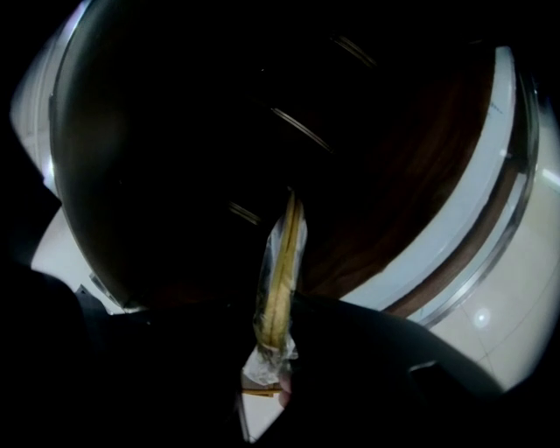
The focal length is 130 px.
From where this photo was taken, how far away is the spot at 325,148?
~35.6 cm

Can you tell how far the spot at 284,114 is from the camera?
~32.5 cm

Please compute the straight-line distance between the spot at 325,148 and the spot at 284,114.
~15.7 cm

